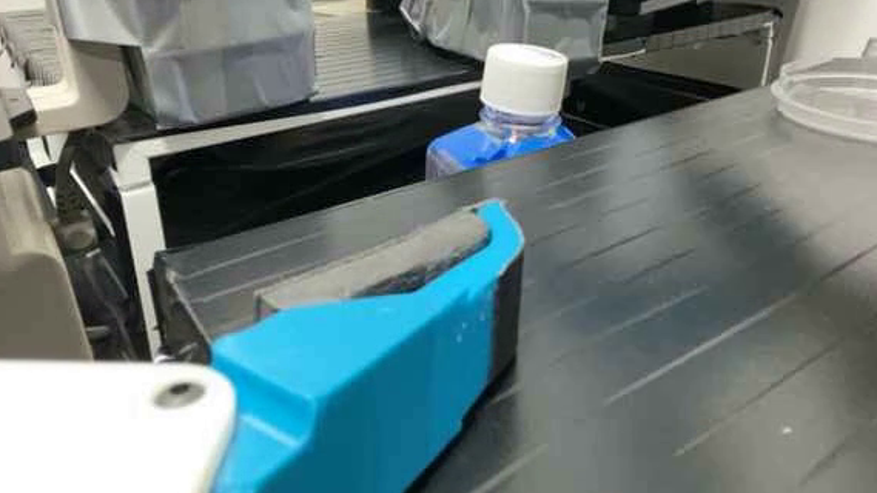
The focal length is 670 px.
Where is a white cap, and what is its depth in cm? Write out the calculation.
Position in the image: (523, 85)
Edge pixels: (484, 73), (565, 87)
Apparent span = √((565 − 484)² + (87 − 73)²) = 82 px
True span ≈ 3.9 cm
Depth = focal length × true span / apparent span = 670 × 3.9 / 82 = 31.9 cm
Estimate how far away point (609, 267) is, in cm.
20.2
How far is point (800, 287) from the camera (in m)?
0.192
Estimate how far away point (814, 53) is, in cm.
69.8
